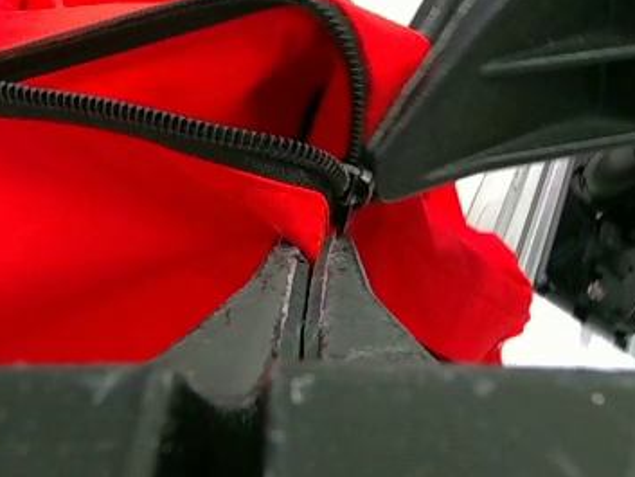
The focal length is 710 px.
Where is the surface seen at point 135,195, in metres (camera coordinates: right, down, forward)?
(-0.040, -0.010, 0.156)

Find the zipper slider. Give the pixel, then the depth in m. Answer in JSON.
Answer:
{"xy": [355, 182], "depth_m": 0.147}

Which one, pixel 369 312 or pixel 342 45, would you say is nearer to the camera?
pixel 369 312

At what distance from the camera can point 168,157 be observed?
14.8 centimetres

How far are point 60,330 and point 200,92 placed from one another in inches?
2.78

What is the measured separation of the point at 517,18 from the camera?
0.15 meters

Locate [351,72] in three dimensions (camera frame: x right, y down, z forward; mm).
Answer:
(7, -34, 141)

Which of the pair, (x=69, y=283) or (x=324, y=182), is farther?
(x=69, y=283)

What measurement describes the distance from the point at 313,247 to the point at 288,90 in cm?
3.6

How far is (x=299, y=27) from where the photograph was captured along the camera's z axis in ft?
0.47

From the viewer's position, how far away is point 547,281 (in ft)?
1.43

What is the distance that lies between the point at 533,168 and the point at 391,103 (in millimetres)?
369

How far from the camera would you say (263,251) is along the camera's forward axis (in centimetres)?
16.0

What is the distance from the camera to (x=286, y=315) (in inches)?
3.90

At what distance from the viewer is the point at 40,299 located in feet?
0.55

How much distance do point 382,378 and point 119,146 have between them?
4.98 inches

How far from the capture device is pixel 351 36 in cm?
13.7
